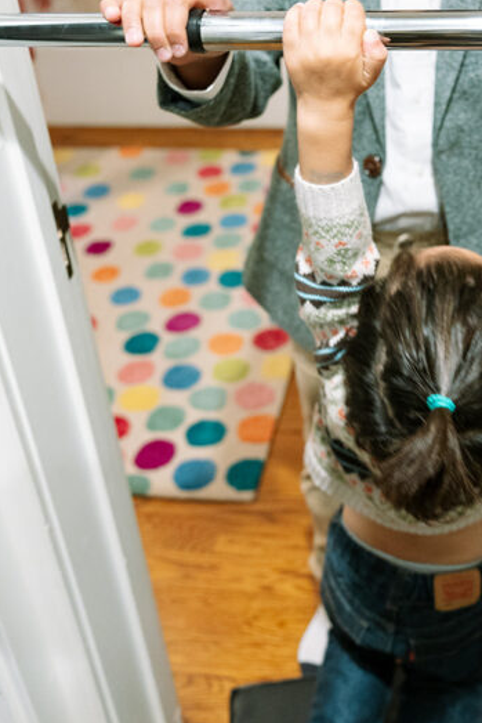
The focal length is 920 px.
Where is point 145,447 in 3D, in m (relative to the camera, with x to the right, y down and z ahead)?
(-0.18, 0.16, 1.83)

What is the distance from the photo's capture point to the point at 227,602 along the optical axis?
5.04 ft

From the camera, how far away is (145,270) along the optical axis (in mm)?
2314

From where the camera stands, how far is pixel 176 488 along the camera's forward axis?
1.73 meters

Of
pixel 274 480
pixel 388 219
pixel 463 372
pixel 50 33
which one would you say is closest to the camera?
pixel 50 33

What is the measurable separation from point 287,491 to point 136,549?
0.58 metres

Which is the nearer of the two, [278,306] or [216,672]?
[278,306]

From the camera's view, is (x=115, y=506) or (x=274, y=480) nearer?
(x=115, y=506)

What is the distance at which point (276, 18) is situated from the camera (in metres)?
0.68

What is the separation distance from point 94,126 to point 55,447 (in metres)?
2.21

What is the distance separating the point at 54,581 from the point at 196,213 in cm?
166

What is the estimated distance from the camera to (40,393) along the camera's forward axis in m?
0.88

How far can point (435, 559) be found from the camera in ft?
3.44

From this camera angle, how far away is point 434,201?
0.98 m

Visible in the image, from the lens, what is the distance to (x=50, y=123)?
2982mm

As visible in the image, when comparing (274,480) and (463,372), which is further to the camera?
(274,480)

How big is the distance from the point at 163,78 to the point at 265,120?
6.51 ft

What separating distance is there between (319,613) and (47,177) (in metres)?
0.85

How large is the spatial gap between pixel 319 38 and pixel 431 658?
756 mm

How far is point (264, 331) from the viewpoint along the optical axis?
2068 millimetres

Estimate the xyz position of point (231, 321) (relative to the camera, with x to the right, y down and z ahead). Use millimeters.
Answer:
(-21, -94, 2105)

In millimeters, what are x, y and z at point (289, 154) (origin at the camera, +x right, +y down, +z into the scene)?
(56, -243, 1054)

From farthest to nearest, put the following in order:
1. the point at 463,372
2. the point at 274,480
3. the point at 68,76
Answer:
1. the point at 68,76
2. the point at 274,480
3. the point at 463,372
